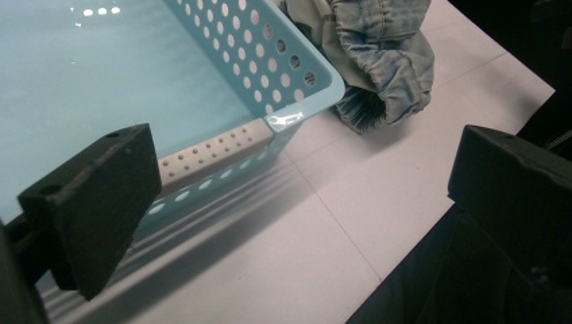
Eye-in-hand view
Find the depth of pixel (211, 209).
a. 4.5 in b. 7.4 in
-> b.
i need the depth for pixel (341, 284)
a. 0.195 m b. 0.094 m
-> a.
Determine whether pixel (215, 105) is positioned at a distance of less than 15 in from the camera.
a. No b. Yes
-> b.
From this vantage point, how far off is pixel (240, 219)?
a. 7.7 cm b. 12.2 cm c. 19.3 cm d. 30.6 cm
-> c.
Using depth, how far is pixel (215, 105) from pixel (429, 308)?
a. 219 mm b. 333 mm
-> a.
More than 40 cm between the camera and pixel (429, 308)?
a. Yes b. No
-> b.
